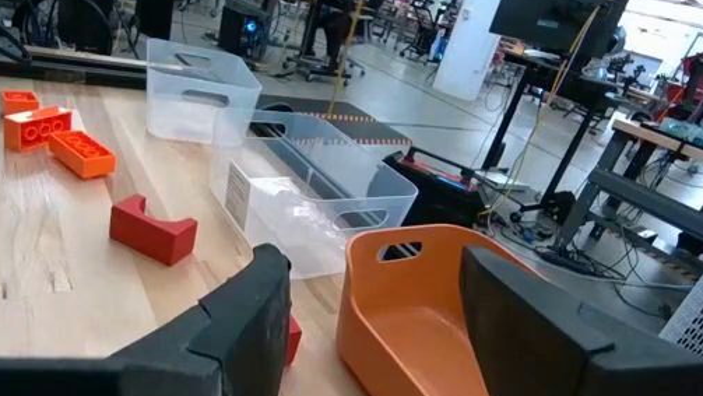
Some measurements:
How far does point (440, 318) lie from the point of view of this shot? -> Looks like 0.38 metres.
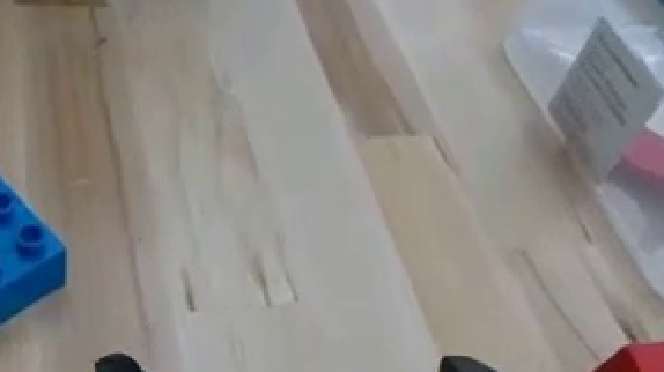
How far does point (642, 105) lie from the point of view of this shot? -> Looks like 0.31 metres.
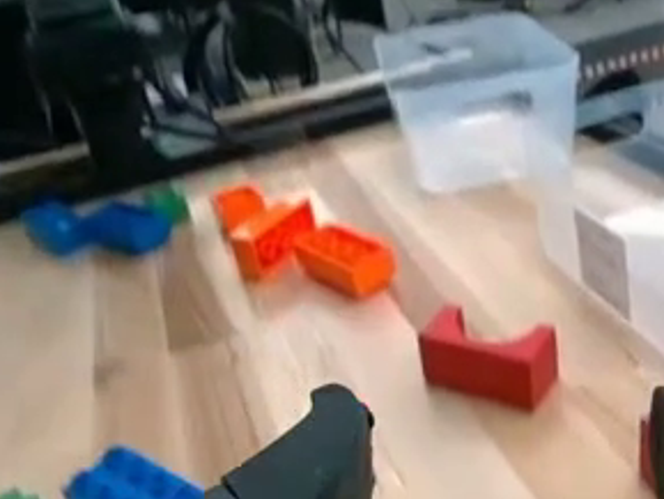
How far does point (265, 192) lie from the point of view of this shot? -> Looks like 0.64 metres.
